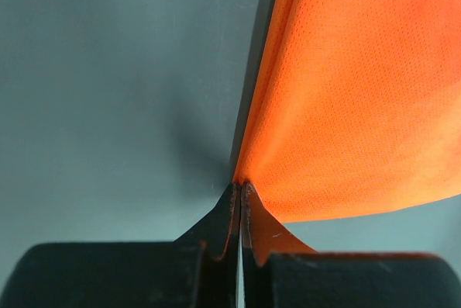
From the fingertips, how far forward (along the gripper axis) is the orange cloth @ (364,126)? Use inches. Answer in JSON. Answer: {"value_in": 0.9}
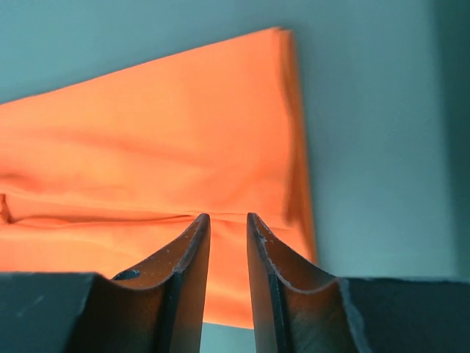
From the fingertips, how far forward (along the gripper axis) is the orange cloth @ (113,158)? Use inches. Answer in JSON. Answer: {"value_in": 3.9}
